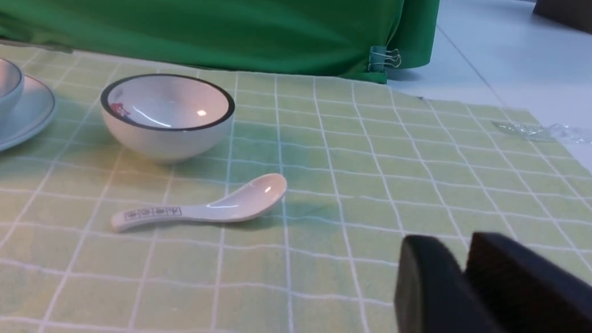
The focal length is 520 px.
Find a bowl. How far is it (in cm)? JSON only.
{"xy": [167, 111], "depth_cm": 45.6}
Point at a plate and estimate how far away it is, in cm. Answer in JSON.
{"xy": [30, 117], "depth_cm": 44.6}
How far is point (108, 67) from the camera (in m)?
0.58
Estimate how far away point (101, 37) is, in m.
0.63
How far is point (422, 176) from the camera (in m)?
0.45
